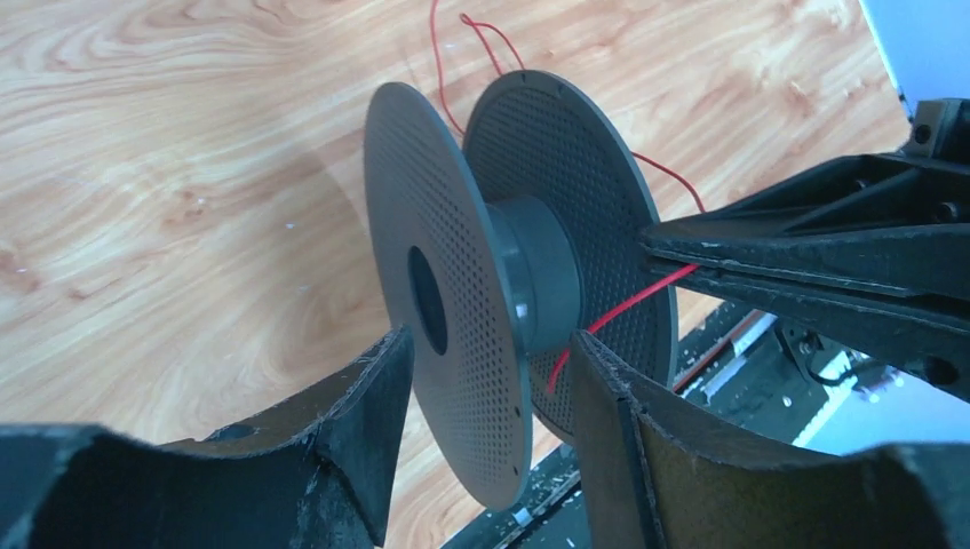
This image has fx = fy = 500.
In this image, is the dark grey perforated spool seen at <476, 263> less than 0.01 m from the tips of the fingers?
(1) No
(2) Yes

1

